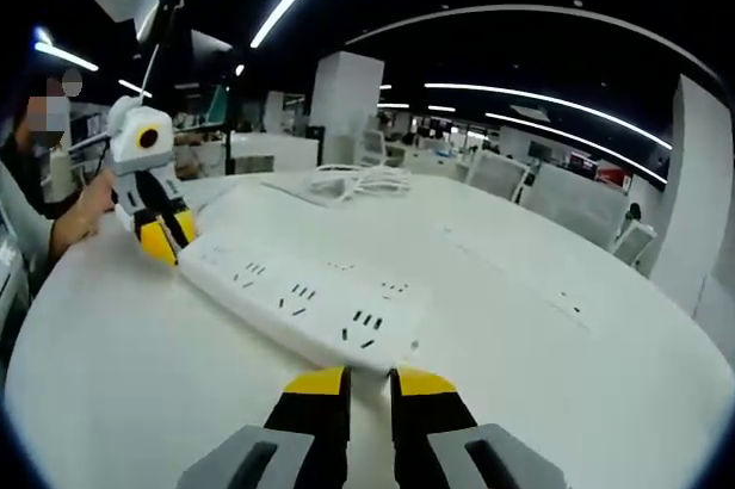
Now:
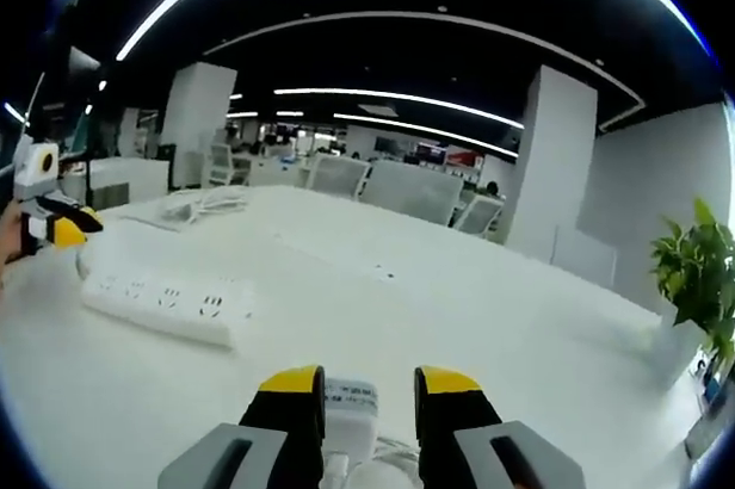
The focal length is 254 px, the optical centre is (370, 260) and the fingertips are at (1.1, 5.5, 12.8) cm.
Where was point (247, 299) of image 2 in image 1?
[416, 321]
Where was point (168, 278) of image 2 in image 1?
[303, 267]
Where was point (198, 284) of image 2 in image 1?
[347, 288]
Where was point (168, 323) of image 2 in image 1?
[288, 337]
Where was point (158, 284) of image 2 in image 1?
[285, 276]
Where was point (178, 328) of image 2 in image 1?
[302, 348]
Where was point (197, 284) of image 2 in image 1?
[345, 288]
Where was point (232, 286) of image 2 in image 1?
[398, 300]
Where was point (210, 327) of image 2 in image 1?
[355, 361]
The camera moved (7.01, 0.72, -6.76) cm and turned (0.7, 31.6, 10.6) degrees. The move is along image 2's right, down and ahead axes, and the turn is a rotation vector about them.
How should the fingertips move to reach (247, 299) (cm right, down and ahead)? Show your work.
In image 1: (416, 321)
Lens distortion: too large to triangulate
Depth ≈ 23.3 cm
Right of the camera ≈ -12.5 cm
Down from the camera ≈ 4.0 cm
Offset = (right, down, depth) − fingertips = (-12.5, 4.0, 23.3) − (1.1, 5.5, 12.8) = (-13.6, -1.5, 10.5) cm
Between the fingers? no
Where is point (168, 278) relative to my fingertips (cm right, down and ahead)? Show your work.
In image 1: (303, 267)
Lens distortion: too large to triangulate
Depth ≈ 20.0 cm
Right of the camera ≈ -20.9 cm
Down from the camera ≈ 1.9 cm
Offset = (right, down, depth) − fingertips = (-20.9, 1.9, 20.0) − (1.1, 5.5, 12.8) = (-22.0, -3.6, 7.2) cm
Between the fingers? no
